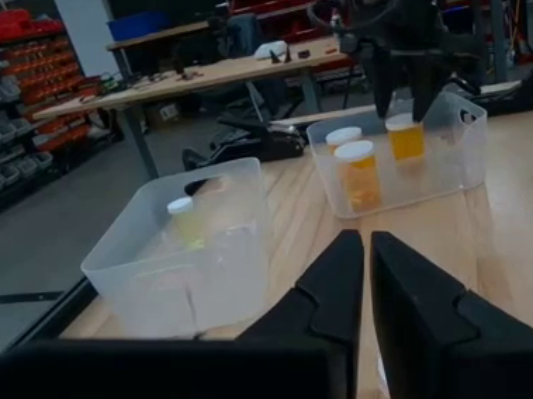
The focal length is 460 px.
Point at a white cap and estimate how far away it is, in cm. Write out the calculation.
Location: (357, 151)
Edges: (334, 156), (372, 147)
Size in the image = √((372 − 334)² + (156 − 147)²) = 39 px
Physical size ≈ 4.4 cm
Depth = focal length × physical size / size in the image = 460 × 4.4 / 39 = 51.9 cm
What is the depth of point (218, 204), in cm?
62.0
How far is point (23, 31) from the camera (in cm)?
381.1
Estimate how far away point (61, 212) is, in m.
3.29
